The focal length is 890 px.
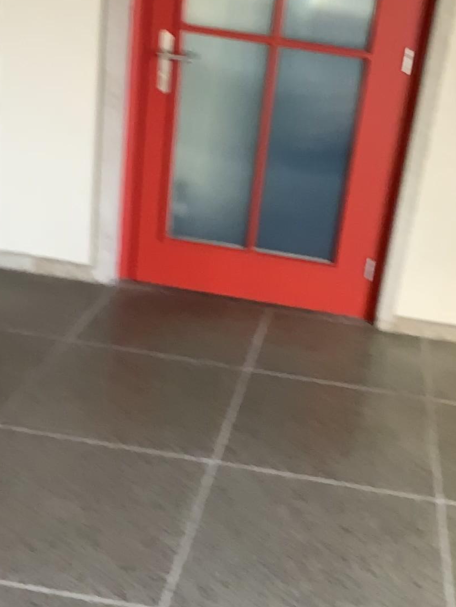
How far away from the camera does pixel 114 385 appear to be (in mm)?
3079

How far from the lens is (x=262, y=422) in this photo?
2.95 m

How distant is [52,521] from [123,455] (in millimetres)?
383

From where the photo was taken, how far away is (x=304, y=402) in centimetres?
312

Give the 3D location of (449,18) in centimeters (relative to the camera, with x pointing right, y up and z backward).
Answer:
(84, 108, -336)

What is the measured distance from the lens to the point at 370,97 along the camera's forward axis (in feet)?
11.6

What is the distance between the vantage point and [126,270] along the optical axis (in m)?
3.96

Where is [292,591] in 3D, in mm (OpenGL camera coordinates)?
(157, -712, -2154)

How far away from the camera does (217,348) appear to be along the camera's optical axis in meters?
3.45

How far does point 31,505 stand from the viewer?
239 centimetres

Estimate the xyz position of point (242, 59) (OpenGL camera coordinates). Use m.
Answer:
(0.07, 1.15, -4.25)

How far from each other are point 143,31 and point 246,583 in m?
2.31

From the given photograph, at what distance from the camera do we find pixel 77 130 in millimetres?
3796

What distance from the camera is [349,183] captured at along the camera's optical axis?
3.69 meters
